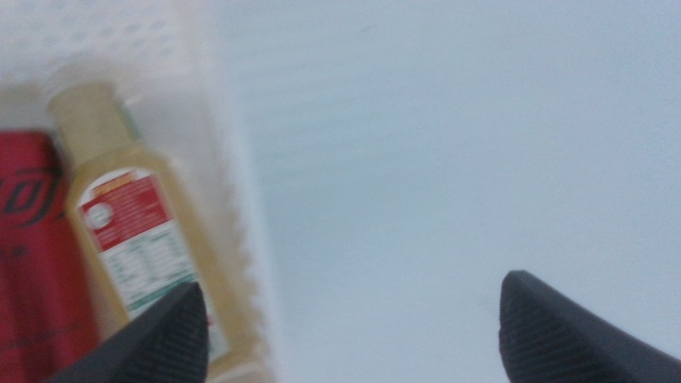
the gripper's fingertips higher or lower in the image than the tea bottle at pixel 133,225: lower
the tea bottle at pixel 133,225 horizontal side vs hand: left
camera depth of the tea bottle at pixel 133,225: 250 mm
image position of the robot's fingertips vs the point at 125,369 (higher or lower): higher
